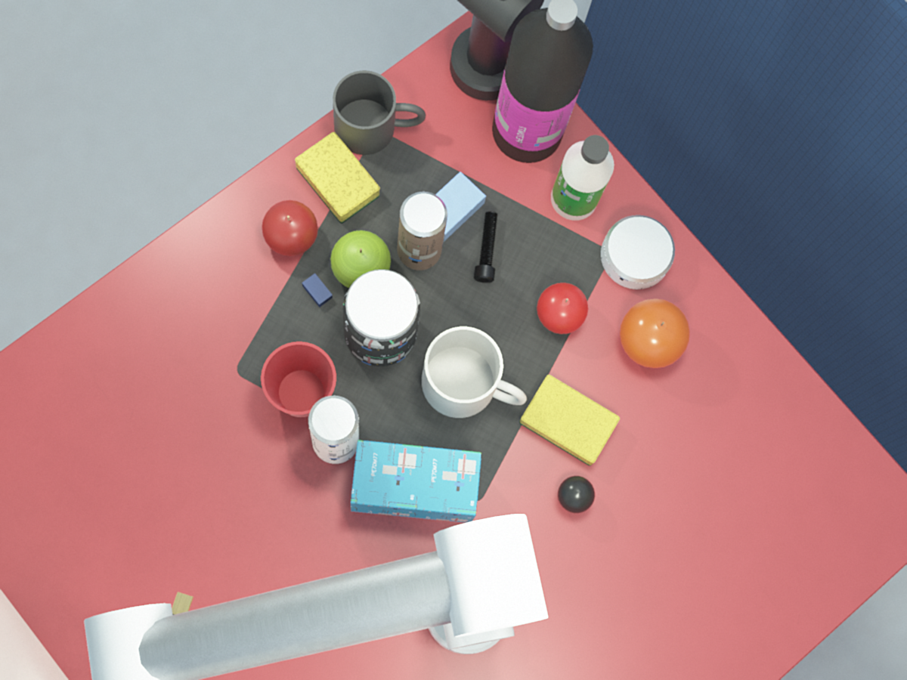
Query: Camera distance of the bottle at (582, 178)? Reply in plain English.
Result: Seen from the camera, the bottle at (582, 178) lies at a depth of 1.58 m.
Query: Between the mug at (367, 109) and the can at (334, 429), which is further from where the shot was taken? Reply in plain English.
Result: Of the can at (334, 429) and the mug at (367, 109), the camera is farther from the mug.
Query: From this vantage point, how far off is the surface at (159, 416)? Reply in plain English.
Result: The camera sees the surface at (159, 416) at a depth of 1.60 m.
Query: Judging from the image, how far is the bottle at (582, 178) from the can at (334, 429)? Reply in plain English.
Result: Taking depth into account, the bottle at (582, 178) and the can at (334, 429) are 0.40 m apart.
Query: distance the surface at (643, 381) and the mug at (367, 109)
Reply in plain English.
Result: A string stretched from the surface at (643, 381) to the mug at (367, 109) would measure 0.47 m.
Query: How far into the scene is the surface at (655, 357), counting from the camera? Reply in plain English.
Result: Seen from the camera, the surface at (655, 357) lies at a depth of 1.60 m.
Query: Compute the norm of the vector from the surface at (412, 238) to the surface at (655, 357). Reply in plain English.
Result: The 3D distance between the surface at (412, 238) and the surface at (655, 357) comes to 0.31 m.
